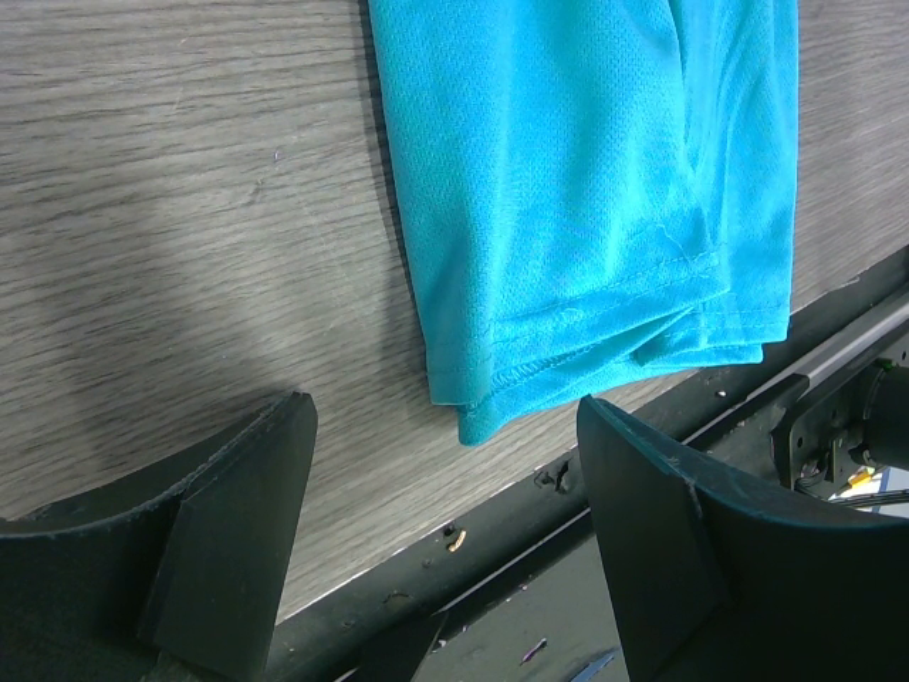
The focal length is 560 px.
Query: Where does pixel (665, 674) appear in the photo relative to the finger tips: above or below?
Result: below
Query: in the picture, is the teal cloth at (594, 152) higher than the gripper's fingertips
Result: yes
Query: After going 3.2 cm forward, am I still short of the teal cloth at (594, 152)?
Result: yes
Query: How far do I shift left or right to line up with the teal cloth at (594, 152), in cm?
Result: right: 4.8
